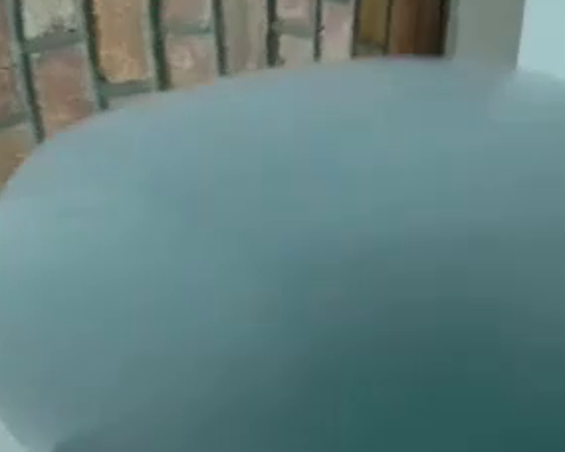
distance camera to the point at (x=20, y=131) (inches): 8.9
distance camera to the point at (x=361, y=52) (inches): 15.2
distance camera to the point at (x=88, y=84) (inches): 9.8
distance camera to the point at (x=40, y=127) (inches): 9.3
distance camera to the point at (x=230, y=50) (inches): 12.1
